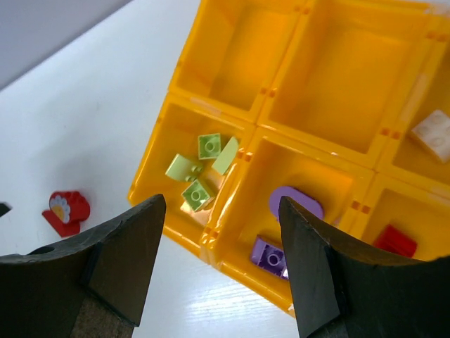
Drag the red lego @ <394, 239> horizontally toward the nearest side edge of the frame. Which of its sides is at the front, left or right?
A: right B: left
A
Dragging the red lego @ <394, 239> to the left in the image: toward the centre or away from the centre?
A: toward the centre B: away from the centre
A
